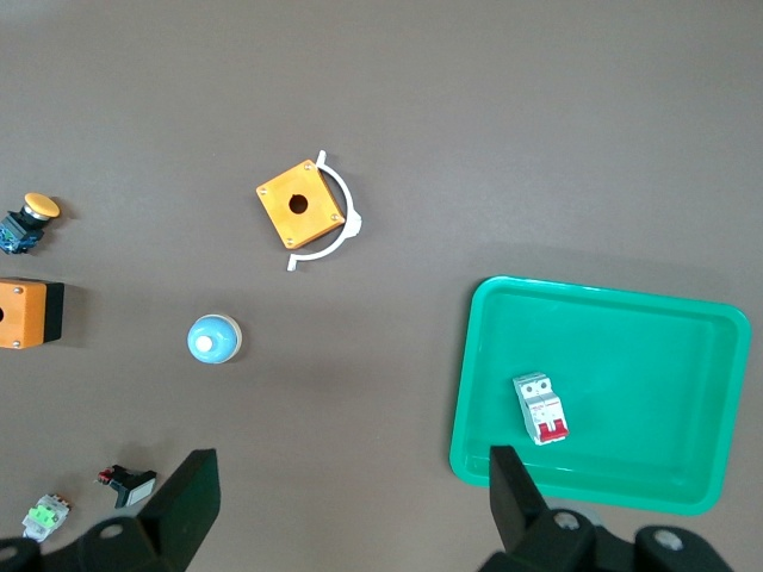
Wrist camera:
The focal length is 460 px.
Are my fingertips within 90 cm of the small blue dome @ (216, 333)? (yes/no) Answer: Yes
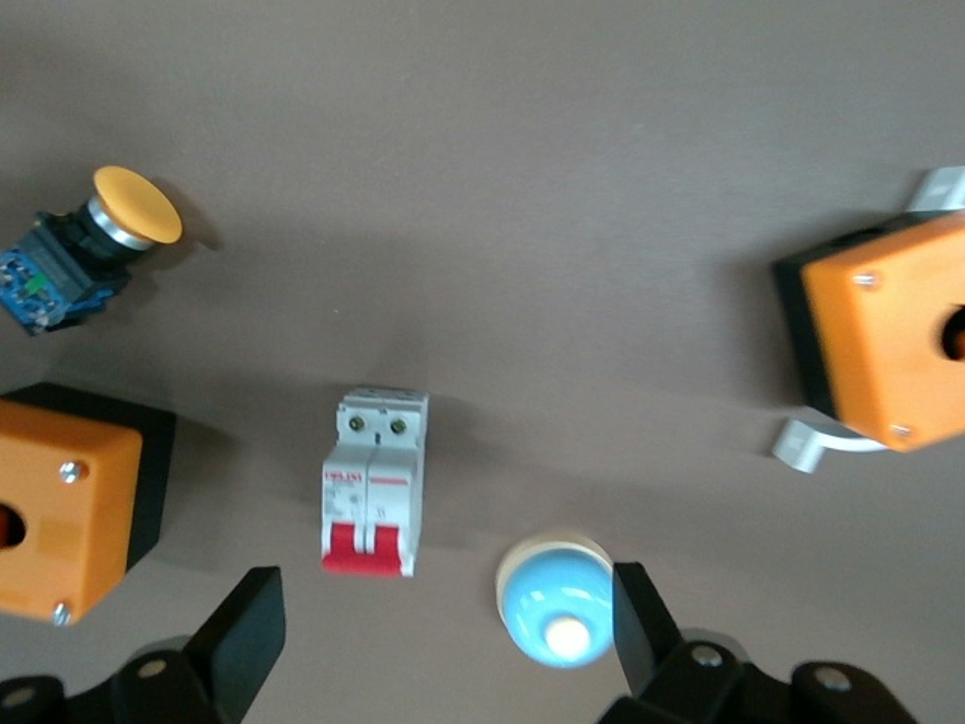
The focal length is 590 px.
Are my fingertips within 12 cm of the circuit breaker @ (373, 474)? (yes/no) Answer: Yes
